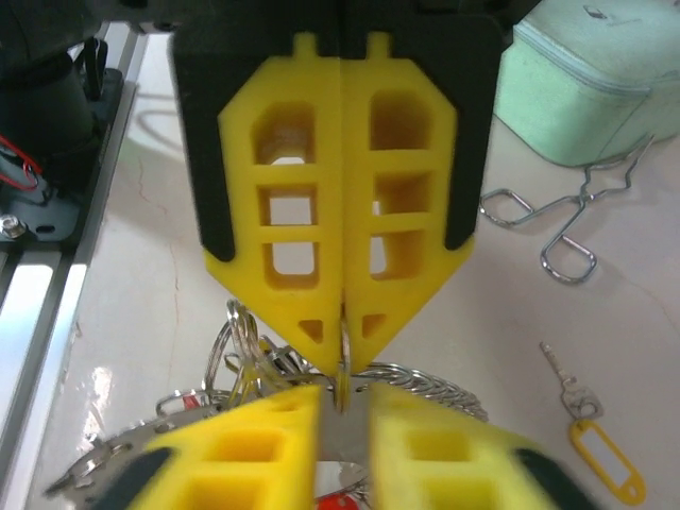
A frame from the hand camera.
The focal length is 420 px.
closer to camera (the spot at x=580, y=222 vs the yellow tag at x=604, y=459): yellow tag at x=604, y=459
the spot at x=254, y=159 or the spot at x=172, y=197 farther away: spot at x=172, y=197
Euclidean the spot at x=339, y=429–the yellow tag at x=604, y=459 (centimetres): 22.0
the spot at x=380, y=332 camera range (centimetres): 8.5
line length the spot at x=380, y=332 to the spot at x=254, y=159 (centimetres): 4.2
the spot at x=485, y=133 range from camera (centimetres): 7.2
